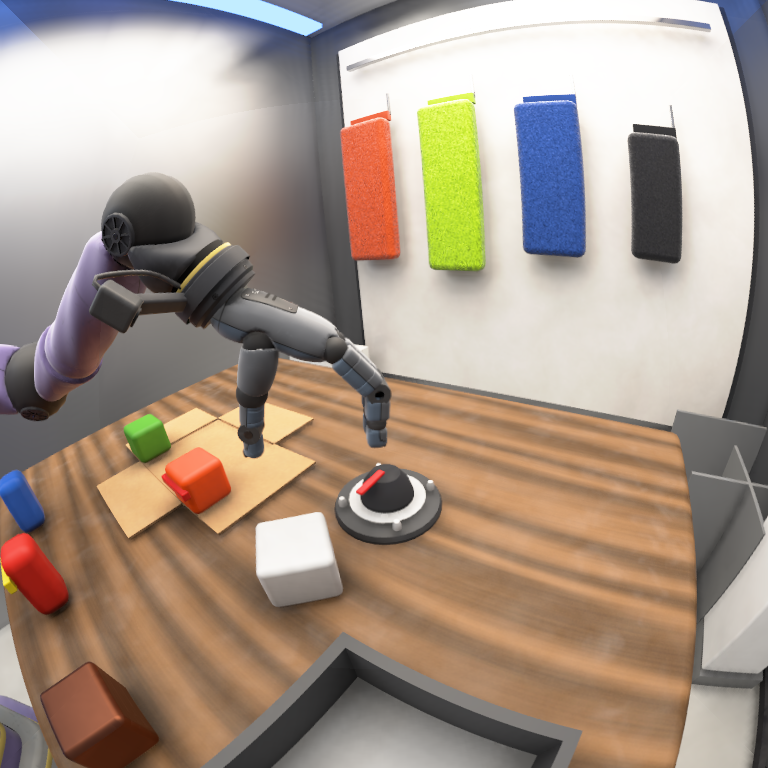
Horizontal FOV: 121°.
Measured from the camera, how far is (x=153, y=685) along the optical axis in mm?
164

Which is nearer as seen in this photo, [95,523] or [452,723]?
[452,723]

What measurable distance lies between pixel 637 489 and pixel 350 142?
1755mm

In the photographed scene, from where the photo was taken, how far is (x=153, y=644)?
19.8 centimetres

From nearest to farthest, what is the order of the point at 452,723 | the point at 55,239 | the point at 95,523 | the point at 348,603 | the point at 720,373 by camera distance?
the point at 452,723 → the point at 348,603 → the point at 95,523 → the point at 55,239 → the point at 720,373

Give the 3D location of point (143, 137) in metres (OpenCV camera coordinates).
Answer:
(-0.981, -1.006, 1.009)

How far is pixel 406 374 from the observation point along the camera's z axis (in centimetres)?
200.0

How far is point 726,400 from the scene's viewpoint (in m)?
1.06

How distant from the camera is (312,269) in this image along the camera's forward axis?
6.527 ft

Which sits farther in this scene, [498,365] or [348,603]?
[498,365]

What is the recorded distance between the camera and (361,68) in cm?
138.0

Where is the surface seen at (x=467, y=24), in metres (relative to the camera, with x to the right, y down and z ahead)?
(0.374, -1.610, 1.024)

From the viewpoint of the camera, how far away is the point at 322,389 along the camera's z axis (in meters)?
0.64

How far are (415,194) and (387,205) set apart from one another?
0.549 ft

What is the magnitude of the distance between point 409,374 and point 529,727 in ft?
6.21

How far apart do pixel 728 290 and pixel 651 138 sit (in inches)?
25.61

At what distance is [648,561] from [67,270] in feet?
5.42

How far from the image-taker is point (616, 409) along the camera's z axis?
139.5cm

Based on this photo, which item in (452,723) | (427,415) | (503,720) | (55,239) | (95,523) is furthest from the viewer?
(55,239)

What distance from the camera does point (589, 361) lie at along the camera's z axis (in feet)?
4.59

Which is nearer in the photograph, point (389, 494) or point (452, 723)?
point (452, 723)

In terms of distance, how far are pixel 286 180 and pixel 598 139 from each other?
1.52m

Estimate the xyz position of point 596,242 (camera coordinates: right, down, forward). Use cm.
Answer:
(84.6, -56.3, 119.9)
